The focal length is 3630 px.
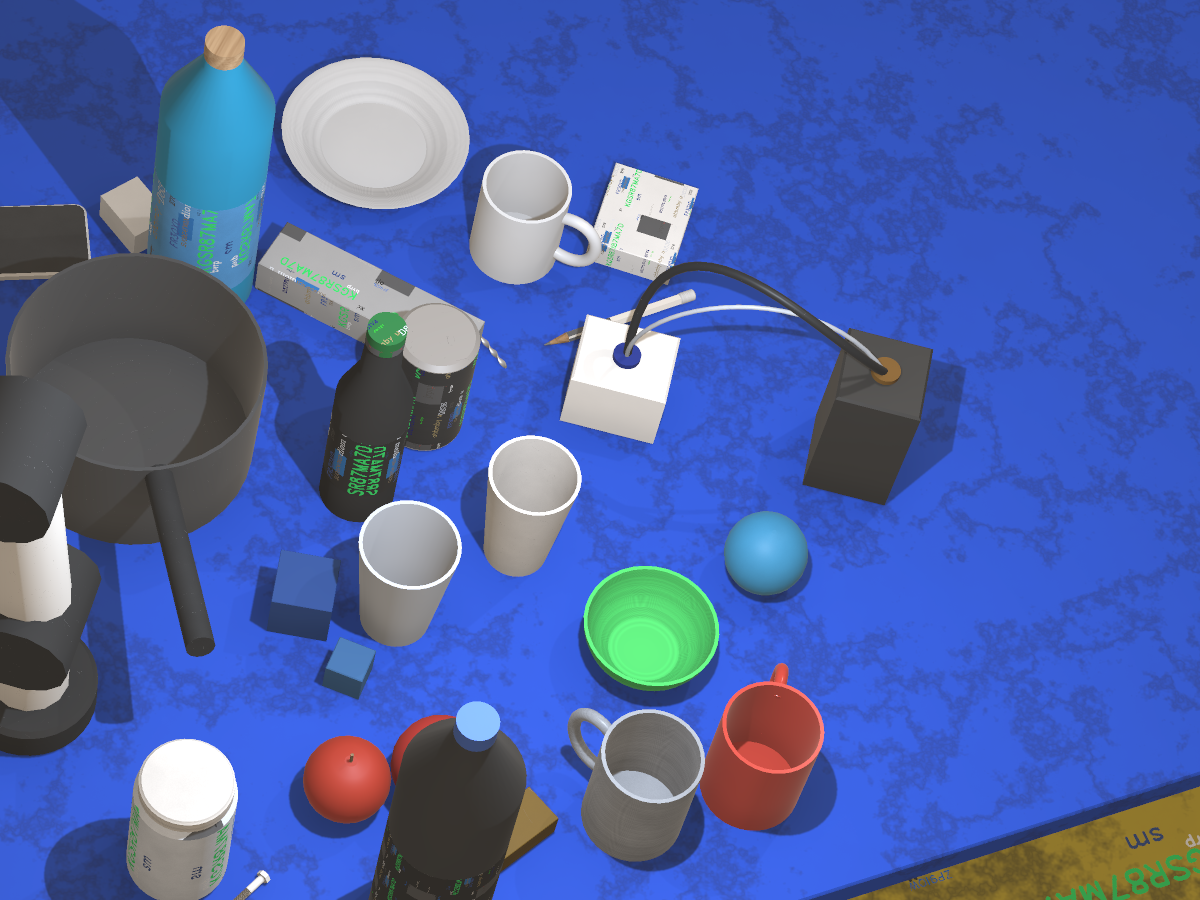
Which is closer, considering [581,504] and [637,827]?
[637,827]

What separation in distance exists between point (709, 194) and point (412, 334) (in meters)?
0.384

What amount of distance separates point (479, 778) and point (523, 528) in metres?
0.366

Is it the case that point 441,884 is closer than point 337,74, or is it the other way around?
point 441,884

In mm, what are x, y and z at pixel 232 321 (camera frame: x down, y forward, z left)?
(-101, 2857, 289)

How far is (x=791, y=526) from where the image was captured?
112.74 inches

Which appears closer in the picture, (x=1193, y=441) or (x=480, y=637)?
(x=480, y=637)

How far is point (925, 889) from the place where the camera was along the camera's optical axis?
12.381 ft

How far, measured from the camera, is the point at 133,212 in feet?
9.732

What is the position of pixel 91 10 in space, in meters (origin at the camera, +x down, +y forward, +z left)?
(-0.375, 3.104, 0.434)

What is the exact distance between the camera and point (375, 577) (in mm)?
2727

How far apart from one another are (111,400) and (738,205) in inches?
22.56

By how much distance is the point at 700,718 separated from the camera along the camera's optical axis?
283.0 centimetres

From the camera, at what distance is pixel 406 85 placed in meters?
3.096

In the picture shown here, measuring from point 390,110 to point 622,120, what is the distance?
0.661 feet

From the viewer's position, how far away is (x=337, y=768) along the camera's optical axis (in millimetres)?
2691

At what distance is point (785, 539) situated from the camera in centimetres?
285.2
